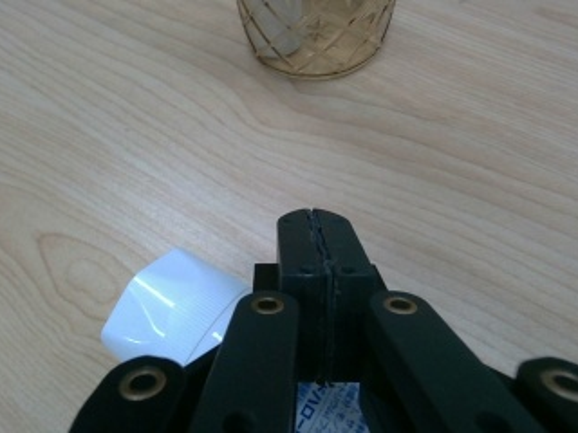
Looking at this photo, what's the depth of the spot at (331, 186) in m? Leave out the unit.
0.16
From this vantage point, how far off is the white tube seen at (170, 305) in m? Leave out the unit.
0.10
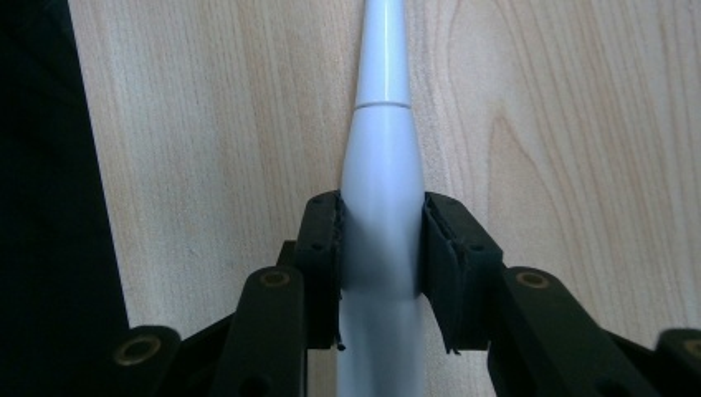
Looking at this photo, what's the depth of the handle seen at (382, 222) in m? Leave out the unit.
0.09
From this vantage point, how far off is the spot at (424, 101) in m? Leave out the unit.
0.11
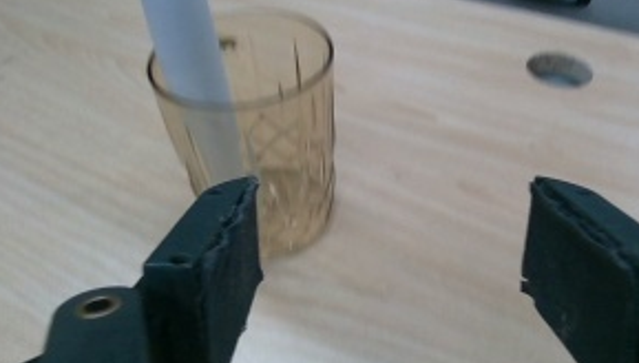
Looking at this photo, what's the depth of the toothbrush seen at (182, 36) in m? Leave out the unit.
0.18
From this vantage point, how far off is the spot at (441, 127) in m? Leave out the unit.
0.32
